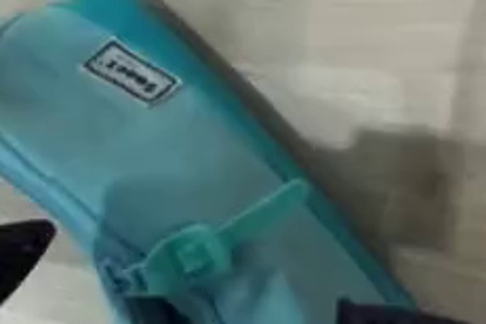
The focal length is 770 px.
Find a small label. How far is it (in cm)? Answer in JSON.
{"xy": [116, 64], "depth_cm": 29.1}
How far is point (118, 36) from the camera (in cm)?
29.9
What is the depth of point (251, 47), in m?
0.304
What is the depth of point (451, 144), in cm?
27.7
